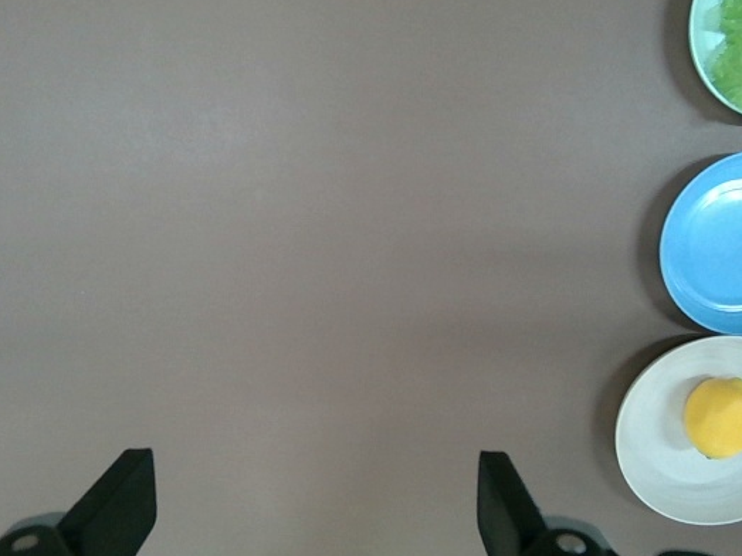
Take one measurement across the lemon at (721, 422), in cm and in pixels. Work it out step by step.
Physical size ~ 8.4 cm
Endpoints: (721, 377), (721, 457)
Apparent size = 457 - 377 = 80 px
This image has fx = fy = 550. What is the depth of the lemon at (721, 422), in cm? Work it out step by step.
Distance = focal length * physical size / apparent size = 550 * 8.4 / 80 = 57.8 cm
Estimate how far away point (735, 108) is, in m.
0.548
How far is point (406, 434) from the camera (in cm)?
64.4
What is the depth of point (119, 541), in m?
0.130
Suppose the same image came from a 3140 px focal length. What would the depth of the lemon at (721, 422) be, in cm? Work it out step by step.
Distance = focal length * physical size / apparent size = 3140 * 8.4 / 80 = 329.7 cm
